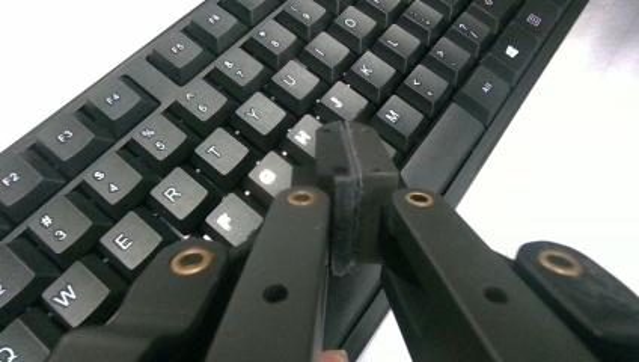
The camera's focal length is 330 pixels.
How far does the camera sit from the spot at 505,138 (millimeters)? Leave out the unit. 143
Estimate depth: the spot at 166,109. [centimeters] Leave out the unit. 11.5
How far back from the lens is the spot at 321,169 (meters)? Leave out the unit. 0.083
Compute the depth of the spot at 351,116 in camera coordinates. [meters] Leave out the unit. 0.116
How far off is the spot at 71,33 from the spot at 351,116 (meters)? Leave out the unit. 0.132
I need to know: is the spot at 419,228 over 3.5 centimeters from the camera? yes
